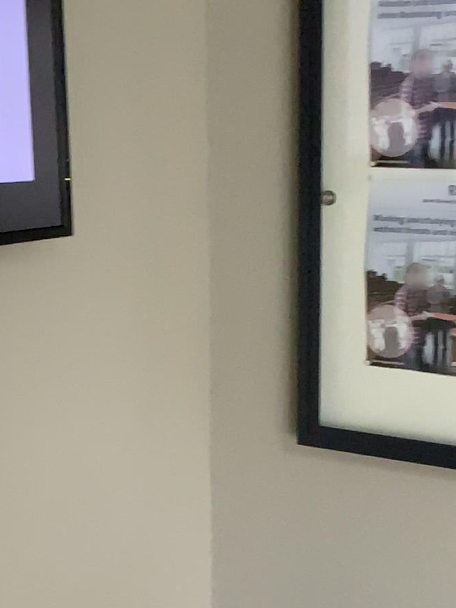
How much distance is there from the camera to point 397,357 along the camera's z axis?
91.8 inches

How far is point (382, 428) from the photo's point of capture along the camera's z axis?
2.35 m

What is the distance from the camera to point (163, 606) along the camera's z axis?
253 centimetres

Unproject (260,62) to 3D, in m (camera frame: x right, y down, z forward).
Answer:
(0.07, -0.53, 2.40)

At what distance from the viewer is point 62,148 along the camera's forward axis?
2.06 m

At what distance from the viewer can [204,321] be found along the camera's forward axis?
2.50 m

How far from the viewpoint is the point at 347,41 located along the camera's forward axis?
223 centimetres

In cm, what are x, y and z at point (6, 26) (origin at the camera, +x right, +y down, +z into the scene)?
(-36, -45, 182)

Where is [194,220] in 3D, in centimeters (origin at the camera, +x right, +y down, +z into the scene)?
(-7, -19, 246)

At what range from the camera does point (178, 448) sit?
2525mm

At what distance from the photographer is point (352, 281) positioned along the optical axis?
2.33 metres

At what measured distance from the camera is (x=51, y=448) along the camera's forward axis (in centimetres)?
214
